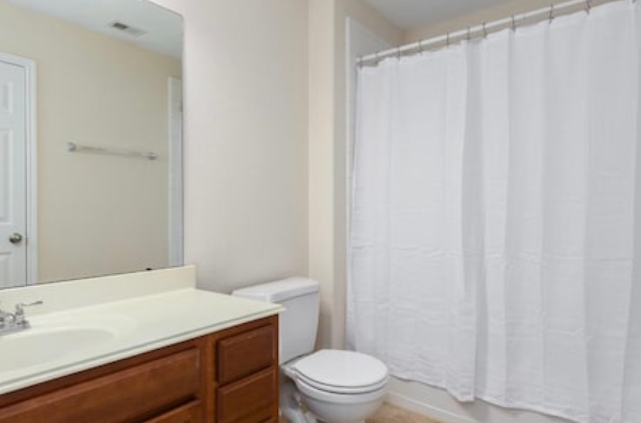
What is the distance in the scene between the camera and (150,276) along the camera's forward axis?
165cm

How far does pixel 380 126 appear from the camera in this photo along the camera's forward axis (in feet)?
7.87

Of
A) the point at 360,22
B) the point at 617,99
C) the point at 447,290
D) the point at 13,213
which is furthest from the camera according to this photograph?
the point at 360,22

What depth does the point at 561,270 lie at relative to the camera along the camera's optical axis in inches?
71.4

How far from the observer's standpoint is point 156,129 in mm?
1731

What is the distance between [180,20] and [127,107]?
0.45 metres

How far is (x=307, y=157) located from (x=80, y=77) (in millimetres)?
1237

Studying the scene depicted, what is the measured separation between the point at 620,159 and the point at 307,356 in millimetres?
1640

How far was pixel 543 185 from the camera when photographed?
1.86 metres

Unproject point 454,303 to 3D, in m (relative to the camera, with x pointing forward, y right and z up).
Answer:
(2.09, 0.70, -0.48)

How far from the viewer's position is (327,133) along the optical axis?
2389 millimetres

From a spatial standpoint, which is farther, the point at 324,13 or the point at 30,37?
the point at 324,13

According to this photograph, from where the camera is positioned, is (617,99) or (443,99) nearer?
(617,99)

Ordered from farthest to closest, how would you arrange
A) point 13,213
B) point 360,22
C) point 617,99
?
point 360,22 > point 617,99 > point 13,213

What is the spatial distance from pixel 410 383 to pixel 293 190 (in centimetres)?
129

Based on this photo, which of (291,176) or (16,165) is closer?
(16,165)

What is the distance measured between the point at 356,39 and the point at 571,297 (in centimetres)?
184

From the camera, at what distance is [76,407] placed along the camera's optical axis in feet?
3.20

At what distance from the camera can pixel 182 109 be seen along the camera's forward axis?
1782mm

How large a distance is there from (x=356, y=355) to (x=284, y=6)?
189 cm

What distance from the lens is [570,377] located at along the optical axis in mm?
1805

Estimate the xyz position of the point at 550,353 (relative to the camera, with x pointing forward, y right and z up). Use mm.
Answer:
(1843, 1057, -653)

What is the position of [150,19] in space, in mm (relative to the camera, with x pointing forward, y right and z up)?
(1683, -686, 777)
